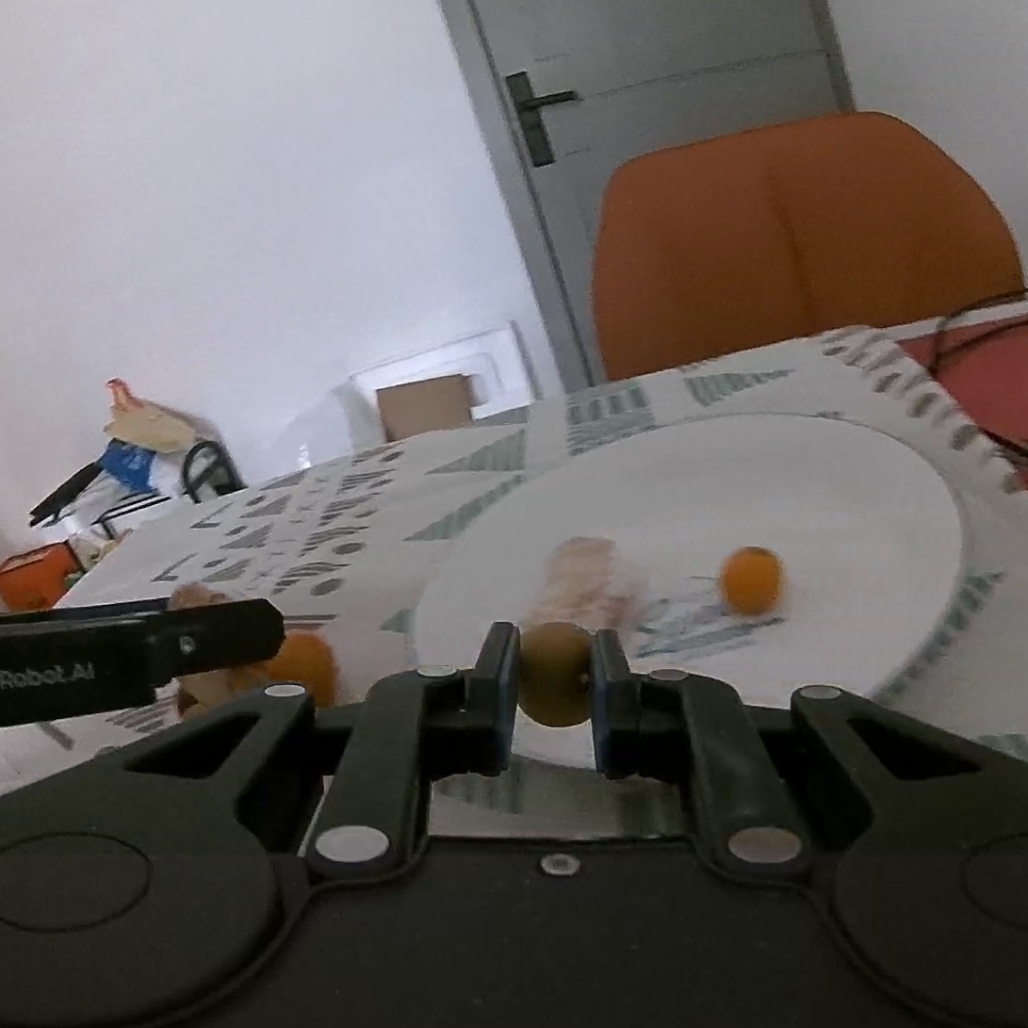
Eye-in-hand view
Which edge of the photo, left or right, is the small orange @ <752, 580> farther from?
Left.

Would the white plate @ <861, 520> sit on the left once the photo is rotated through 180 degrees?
Yes.

